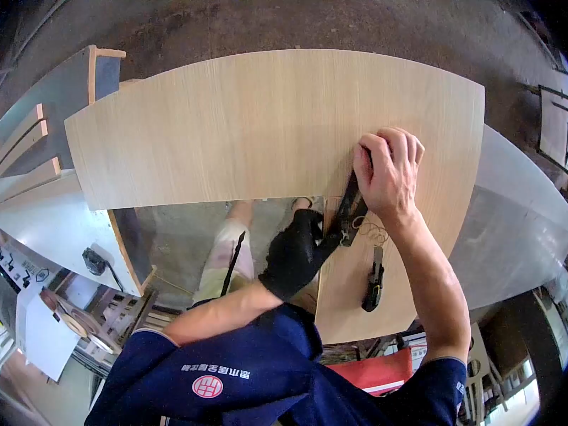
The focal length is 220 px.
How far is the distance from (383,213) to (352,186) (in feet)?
0.201

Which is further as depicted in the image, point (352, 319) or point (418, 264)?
point (352, 319)

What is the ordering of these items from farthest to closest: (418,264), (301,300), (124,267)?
(301,300) > (124,267) > (418,264)

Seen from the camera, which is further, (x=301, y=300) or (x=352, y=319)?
(x=301, y=300)

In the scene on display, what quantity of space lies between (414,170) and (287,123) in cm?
18.8

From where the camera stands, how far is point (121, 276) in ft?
1.506

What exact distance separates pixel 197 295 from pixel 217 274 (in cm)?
8.0

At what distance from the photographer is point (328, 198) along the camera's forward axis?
1.088 feet

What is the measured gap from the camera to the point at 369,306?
1.473 feet

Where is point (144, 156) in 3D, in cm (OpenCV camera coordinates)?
(-22.3, -9.2, 29.1)

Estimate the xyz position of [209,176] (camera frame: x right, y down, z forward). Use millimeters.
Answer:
(-112, -56, 313)

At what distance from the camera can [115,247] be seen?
1.341ft

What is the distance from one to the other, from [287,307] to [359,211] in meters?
0.330

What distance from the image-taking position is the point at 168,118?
10.43 inches

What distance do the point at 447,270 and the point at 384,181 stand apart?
17.0cm

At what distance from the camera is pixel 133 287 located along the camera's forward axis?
1.579 feet

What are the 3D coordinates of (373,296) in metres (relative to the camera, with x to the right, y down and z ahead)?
(0.198, 0.181, 0.429)

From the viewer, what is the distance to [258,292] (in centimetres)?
31.7

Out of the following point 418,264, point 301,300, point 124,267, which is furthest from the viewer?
point 301,300

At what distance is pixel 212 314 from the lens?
1.005 ft

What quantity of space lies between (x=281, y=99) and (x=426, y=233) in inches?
10.91

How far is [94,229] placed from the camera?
0.382 meters
